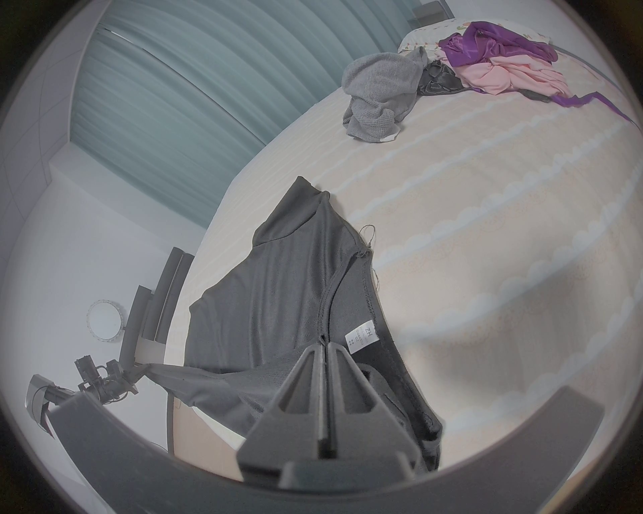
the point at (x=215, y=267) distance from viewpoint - 51.0 cm
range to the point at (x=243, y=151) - 139.1 cm
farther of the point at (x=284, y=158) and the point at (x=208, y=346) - The point at (x=284, y=158)
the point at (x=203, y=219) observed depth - 211.4 cm
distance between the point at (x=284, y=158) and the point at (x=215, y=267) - 45.0 cm
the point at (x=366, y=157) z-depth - 26.8 cm
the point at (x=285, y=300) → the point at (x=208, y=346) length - 26.1 cm
